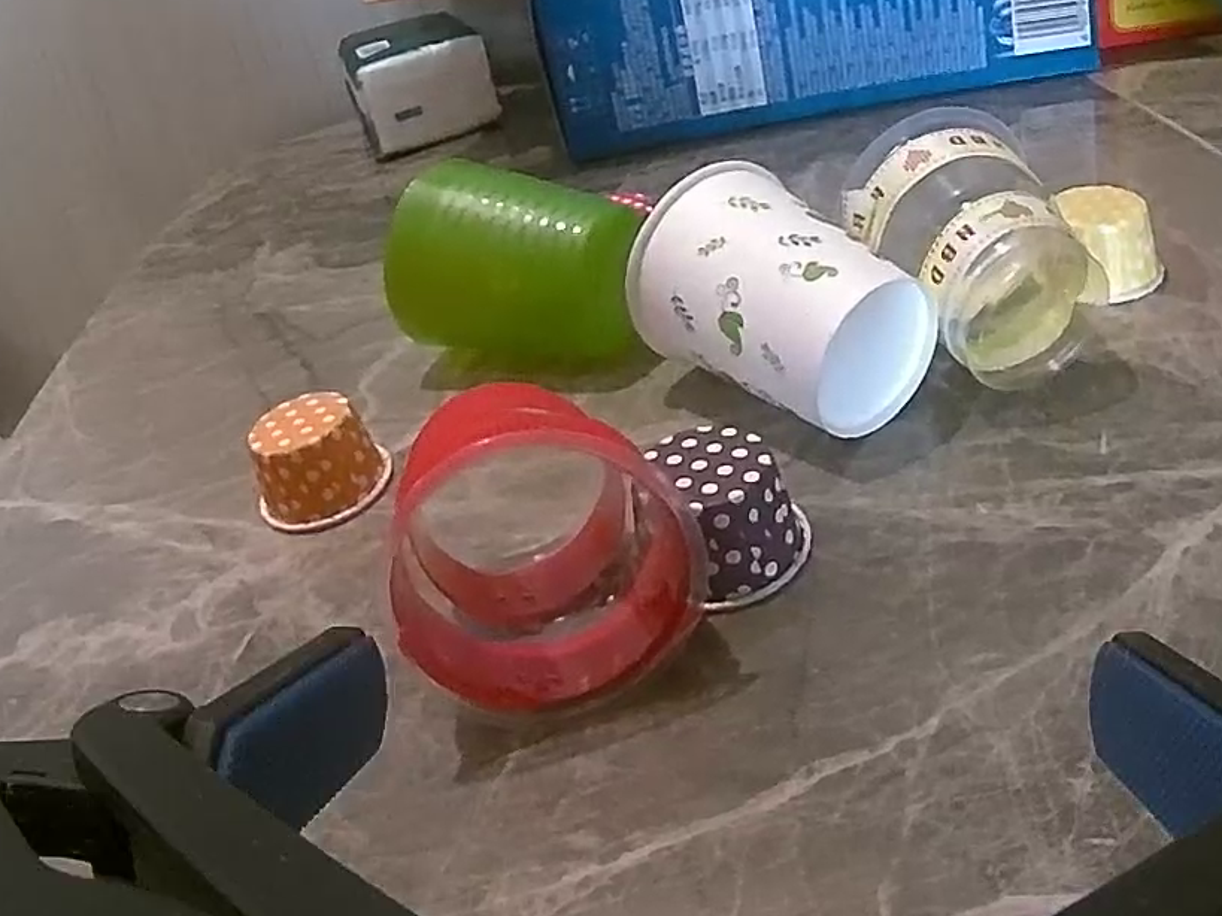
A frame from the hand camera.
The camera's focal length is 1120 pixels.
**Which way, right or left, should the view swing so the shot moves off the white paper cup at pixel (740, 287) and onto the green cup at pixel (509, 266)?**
left

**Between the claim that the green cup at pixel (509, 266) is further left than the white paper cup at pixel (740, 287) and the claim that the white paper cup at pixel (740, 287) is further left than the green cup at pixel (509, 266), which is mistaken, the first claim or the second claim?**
the second claim

